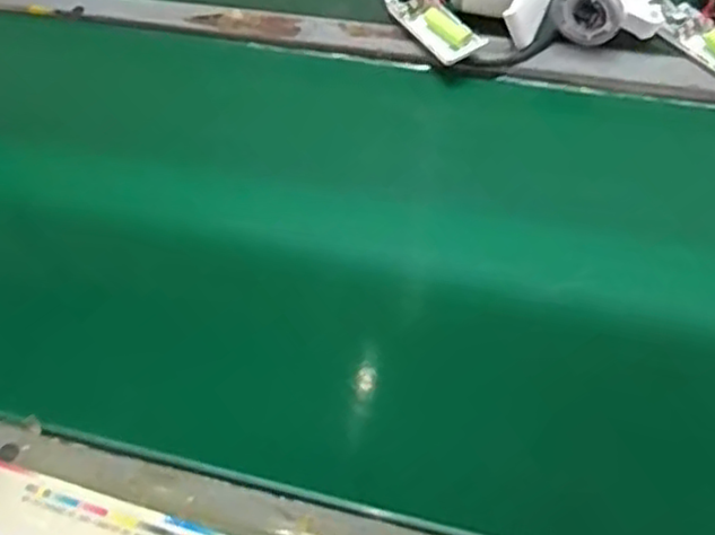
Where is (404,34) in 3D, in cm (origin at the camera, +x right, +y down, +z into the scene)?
(4.3, -21.2, 68.8)

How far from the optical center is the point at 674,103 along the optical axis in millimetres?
631

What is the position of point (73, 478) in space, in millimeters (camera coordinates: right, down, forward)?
(-171, 127, 447)

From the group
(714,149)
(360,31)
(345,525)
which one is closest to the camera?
(345,525)

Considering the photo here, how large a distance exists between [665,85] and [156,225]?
0.485 m

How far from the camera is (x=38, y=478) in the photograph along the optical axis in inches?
17.50

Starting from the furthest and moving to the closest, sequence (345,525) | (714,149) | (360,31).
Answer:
(360,31) → (714,149) → (345,525)

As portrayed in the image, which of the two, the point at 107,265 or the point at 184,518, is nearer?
the point at 184,518

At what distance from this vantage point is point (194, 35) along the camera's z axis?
70.9 centimetres

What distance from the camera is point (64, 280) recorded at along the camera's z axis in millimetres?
750

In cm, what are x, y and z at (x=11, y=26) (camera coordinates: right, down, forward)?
(-34.3, -23.9, 73.5)

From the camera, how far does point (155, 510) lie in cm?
43.1

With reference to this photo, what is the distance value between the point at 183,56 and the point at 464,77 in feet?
0.875

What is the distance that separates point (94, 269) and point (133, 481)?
14.13 inches

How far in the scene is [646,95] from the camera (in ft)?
2.100

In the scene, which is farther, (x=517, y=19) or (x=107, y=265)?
(x=107, y=265)

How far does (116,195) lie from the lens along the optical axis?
74.7 centimetres

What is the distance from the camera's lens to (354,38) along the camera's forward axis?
0.688m

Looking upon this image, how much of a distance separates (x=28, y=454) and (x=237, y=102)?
0.388 meters

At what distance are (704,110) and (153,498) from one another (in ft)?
1.683

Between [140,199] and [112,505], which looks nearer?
[112,505]

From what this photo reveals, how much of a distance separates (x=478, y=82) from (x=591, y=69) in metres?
0.098

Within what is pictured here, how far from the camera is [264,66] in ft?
2.304
